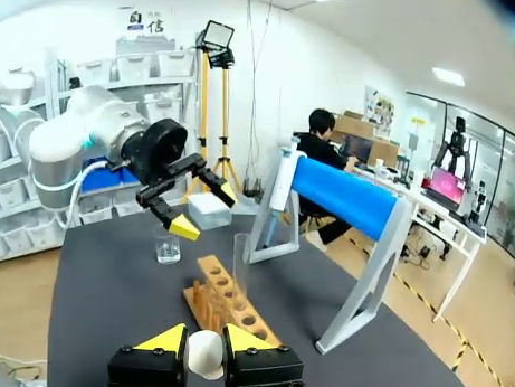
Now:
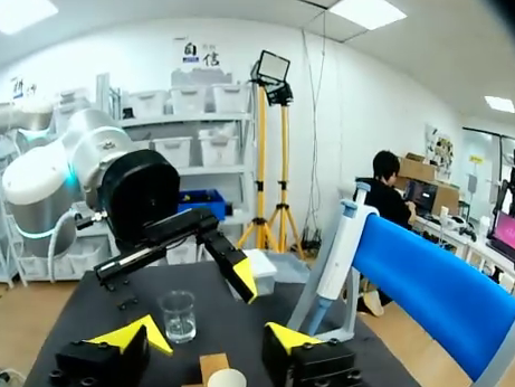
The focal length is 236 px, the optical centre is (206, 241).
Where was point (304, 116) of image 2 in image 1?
[243, 77]
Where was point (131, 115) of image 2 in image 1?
[78, 84]
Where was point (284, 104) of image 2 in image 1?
[225, 67]
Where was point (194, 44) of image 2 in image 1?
[140, 12]
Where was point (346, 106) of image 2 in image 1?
[286, 68]
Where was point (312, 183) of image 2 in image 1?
[251, 138]
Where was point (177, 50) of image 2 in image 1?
[122, 19]
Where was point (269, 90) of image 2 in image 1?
[212, 54]
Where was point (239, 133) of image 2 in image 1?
[182, 95]
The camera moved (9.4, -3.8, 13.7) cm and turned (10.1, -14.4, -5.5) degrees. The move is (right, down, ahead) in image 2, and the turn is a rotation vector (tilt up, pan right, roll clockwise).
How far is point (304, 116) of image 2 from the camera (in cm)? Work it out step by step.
Match in image 1: (243, 77)
Lens distortion: too large to triangulate
Depth ≈ 211.8 cm
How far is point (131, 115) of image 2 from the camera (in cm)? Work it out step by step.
Match in image 1: (78, 84)
Lens distortion: too large to triangulate
Depth ≈ 172.3 cm
